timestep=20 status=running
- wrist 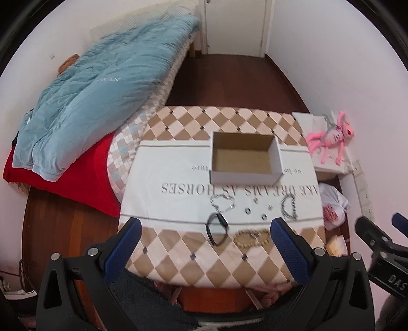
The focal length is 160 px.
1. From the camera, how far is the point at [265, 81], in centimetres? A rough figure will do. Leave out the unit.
142
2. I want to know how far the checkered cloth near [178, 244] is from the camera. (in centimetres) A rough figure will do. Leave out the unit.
34
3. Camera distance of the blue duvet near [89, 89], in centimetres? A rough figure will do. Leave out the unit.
38
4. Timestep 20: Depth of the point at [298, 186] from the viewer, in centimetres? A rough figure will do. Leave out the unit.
40
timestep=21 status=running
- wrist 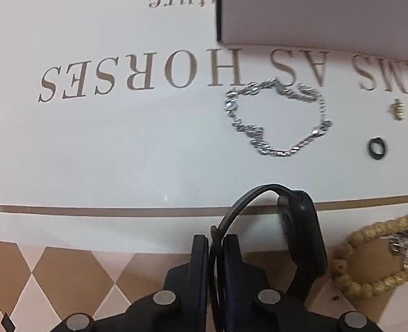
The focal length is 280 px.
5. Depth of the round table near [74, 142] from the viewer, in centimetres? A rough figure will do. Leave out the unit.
16
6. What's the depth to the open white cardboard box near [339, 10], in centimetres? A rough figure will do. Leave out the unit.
13
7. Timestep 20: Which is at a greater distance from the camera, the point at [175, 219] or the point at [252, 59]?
point at [252, 59]
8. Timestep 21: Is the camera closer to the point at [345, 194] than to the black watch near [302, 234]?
no
